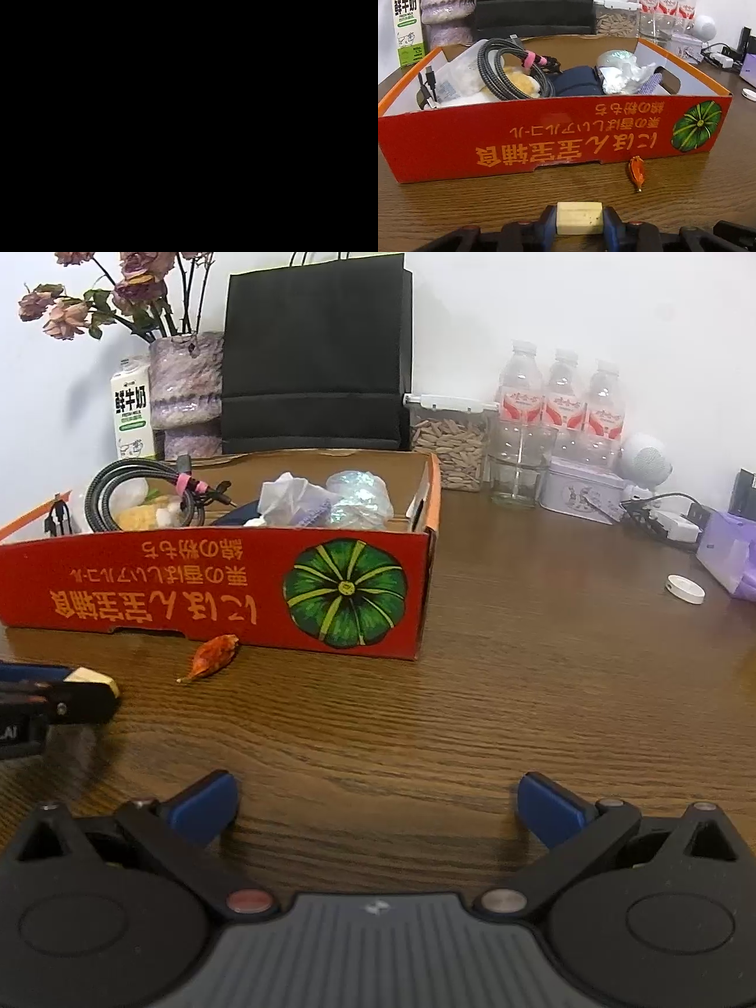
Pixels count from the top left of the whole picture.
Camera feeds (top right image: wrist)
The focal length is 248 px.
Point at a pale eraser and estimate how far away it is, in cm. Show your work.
Location: (579, 221)
Endpoints: (579, 201), (579, 235)
Size in pixels = 235 - 201 = 34 px
Real size: about 2.2 cm
Distance = focal length * real size / size in pixels = 248 * 2.2 / 34 = 16.0 cm
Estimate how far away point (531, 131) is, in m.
0.182
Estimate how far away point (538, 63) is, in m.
0.267
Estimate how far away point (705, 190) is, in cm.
20.6
